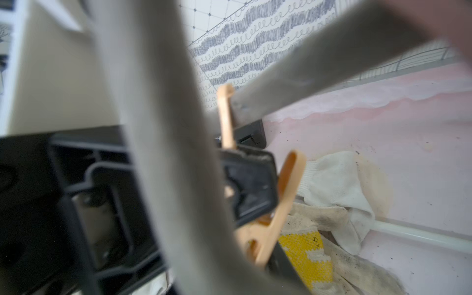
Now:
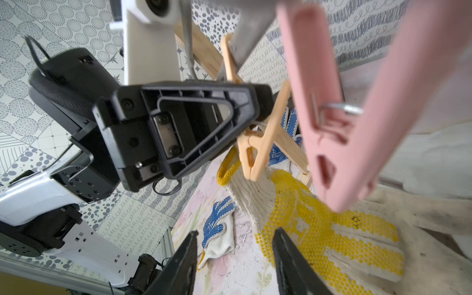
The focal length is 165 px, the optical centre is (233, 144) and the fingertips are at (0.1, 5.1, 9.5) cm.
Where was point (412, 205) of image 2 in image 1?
[309, 214]
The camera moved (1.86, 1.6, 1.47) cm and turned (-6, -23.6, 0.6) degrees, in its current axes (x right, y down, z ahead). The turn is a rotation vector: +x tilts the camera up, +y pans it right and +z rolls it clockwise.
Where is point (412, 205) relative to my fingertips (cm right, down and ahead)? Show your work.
In image 1: (309, 214)
Lens distortion: small, but non-square pixels can throw off triangulation
Depth: about 18.7 cm
Right of the camera: about 20.3 cm
Down from the camera: about 6.5 cm
From the fingertips = (right, down, depth) - fingertips = (20.3, 6.5, 18.7) - (0.1, 5.1, 9.5) = (20.2, 1.4, 9.2) cm
Between the fingers? no
